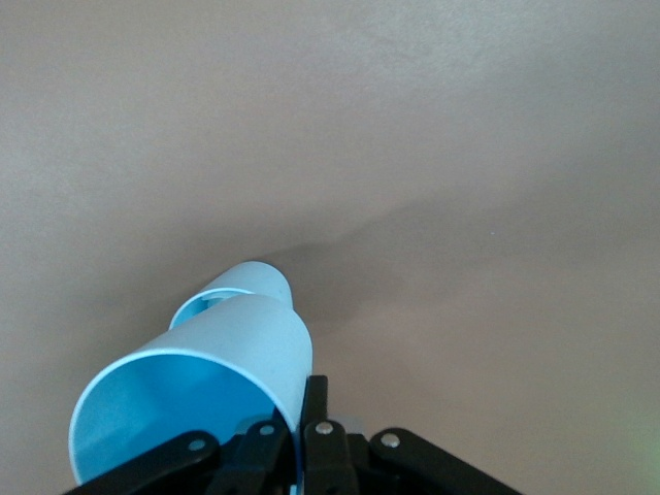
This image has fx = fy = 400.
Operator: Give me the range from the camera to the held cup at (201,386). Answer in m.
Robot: Around 0.183 metres.
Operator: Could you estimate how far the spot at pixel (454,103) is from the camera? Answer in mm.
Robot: Around 275 millimetres.
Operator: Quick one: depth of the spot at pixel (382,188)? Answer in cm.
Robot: Around 29.0 centimetres.
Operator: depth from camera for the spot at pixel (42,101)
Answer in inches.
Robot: Around 10.6 inches.
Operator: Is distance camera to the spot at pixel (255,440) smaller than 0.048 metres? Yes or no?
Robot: No.
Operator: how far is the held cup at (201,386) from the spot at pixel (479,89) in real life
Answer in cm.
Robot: Around 25.3 centimetres.
